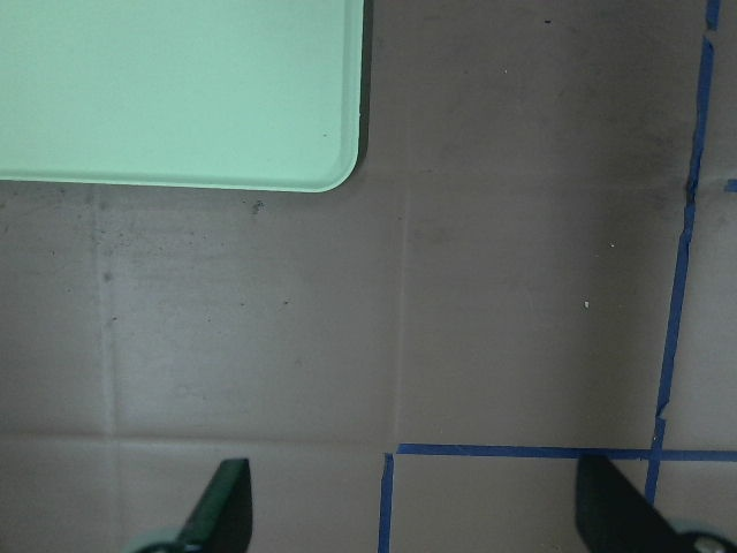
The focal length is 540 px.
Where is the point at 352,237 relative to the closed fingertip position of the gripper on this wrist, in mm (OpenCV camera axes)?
(-26, -91, 280)

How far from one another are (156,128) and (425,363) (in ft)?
0.96

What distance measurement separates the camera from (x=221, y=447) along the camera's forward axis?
0.47m

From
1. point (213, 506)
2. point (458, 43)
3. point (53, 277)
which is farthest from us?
point (53, 277)

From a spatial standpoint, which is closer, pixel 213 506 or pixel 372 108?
pixel 213 506

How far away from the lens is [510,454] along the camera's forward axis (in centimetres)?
47.8

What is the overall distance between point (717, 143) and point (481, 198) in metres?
0.19

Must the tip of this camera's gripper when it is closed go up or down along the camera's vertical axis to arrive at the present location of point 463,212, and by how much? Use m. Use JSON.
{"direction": "up", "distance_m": 0.112}

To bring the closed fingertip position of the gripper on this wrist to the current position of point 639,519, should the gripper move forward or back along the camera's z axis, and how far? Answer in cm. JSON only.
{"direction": "back", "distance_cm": 4.8}

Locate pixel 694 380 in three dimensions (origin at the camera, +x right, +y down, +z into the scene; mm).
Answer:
(284, 90, 466)

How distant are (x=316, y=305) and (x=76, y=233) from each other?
204 mm

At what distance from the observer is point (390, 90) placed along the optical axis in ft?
1.38

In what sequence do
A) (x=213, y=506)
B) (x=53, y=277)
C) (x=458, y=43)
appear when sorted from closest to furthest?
(x=213, y=506)
(x=458, y=43)
(x=53, y=277)

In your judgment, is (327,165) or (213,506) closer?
(213,506)

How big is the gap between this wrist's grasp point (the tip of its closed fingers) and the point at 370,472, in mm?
340

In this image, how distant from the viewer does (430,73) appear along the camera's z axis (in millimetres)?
417

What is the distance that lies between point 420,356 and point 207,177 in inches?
9.07

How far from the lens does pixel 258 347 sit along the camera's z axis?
45.7cm

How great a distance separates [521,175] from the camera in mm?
432

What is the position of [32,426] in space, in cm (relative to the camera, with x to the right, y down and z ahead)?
(-29.7, 13.1, 46.8)

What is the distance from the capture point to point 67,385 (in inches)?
18.17

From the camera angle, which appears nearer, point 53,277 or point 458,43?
point 458,43

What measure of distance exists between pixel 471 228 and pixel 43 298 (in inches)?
14.27

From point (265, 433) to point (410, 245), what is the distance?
0.685 feet

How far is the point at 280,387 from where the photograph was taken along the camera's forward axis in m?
0.46

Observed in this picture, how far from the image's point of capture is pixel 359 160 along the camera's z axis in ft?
1.41

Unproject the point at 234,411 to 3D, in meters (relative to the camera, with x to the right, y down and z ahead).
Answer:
(-0.119, 0.117, 0.468)
